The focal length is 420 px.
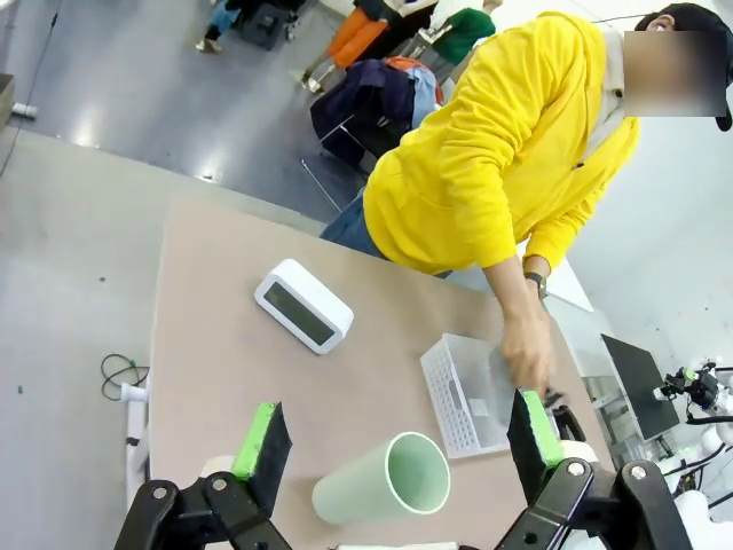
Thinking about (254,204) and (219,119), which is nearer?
(254,204)

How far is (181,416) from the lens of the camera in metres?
0.425

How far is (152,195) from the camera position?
61.58 inches

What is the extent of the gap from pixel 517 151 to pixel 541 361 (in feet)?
1.169

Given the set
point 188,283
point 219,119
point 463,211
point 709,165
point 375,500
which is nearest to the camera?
point 375,500

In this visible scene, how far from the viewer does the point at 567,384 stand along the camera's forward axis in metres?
1.076

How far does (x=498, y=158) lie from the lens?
64.2cm

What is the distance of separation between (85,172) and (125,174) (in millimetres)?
184

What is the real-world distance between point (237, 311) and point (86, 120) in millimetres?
1684

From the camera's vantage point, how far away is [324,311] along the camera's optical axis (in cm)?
56.1

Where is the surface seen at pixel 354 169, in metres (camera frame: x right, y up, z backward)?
(-0.086, 0.763, -2.762)

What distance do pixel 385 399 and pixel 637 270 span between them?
3.429 m

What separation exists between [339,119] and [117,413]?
1942mm

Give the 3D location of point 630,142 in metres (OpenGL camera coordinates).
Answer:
(0.580, 0.305, -0.752)

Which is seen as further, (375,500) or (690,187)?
(690,187)

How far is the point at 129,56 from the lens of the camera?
1.961m

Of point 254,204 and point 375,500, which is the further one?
point 254,204

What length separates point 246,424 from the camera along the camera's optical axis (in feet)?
1.552

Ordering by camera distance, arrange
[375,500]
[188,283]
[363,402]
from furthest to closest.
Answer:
[363,402] > [188,283] > [375,500]

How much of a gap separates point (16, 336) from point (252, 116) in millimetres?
1943

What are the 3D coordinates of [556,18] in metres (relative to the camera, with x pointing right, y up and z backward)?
(0.337, 0.467, -0.582)

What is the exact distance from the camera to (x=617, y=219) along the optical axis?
3230mm

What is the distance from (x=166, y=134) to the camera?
6.022ft
